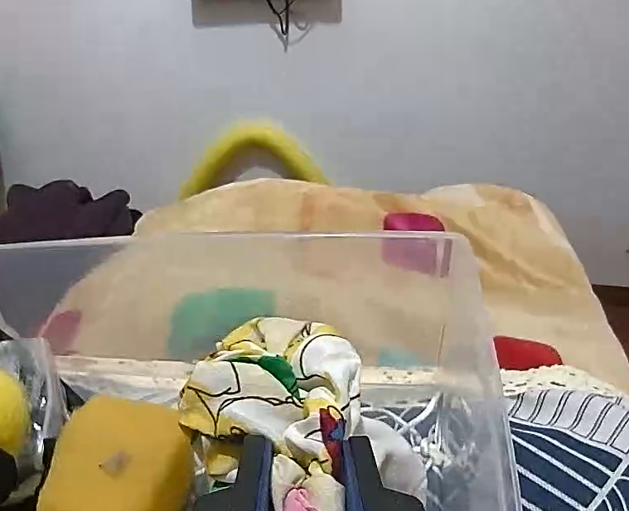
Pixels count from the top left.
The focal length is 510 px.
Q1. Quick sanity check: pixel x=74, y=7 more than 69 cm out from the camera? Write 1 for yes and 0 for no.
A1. 1

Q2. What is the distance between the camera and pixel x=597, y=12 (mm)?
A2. Pixel x=597, y=12 sits about 1207 mm away.

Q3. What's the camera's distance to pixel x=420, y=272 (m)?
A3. 0.207 m.

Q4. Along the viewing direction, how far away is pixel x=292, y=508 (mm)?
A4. 95 mm or so.

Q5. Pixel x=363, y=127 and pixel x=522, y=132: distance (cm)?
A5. Around 47.1 cm, point to point.

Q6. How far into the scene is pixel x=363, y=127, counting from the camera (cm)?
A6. About 144.8 cm from the camera.

